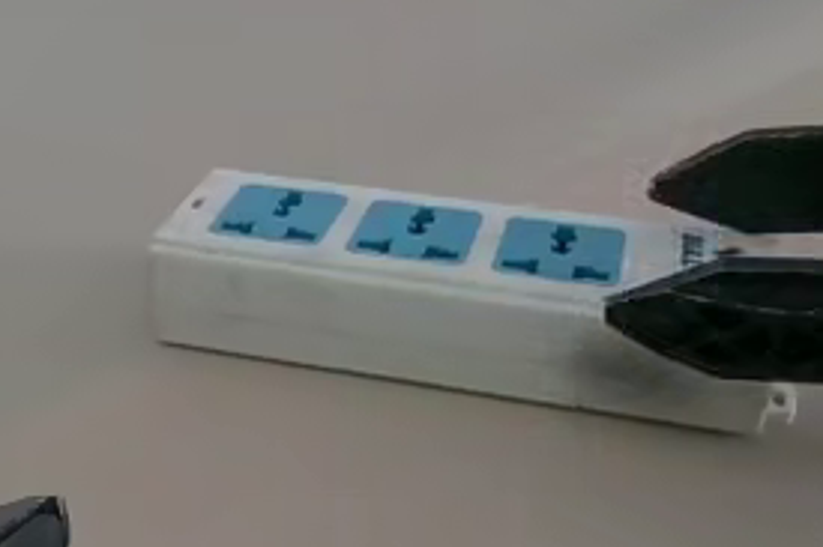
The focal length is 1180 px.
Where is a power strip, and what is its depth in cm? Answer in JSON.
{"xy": [450, 294], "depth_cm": 30.1}
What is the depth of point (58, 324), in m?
0.358
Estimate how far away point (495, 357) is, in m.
0.309
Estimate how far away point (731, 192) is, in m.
0.320
